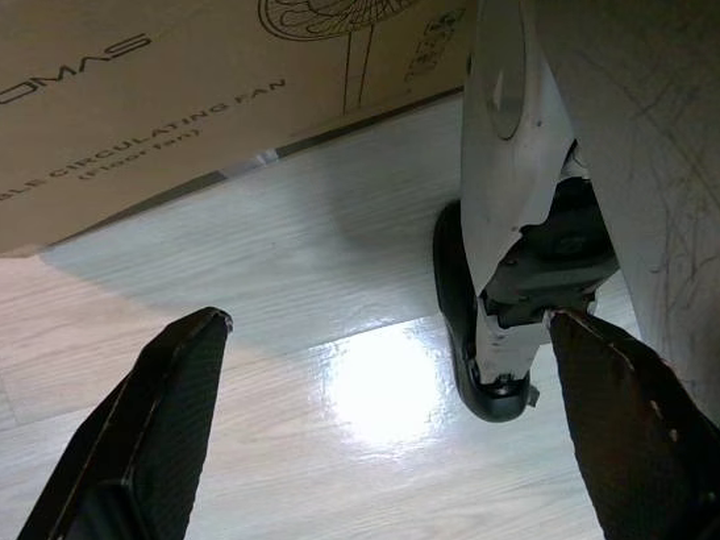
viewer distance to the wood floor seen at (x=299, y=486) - 50.3 cm
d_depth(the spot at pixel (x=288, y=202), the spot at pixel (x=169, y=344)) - 38.7 cm
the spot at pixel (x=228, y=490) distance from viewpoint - 49.5 cm
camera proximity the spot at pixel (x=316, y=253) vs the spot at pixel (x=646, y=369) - The spot at pixel (x=646, y=369)
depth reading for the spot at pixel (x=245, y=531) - 50.1 cm
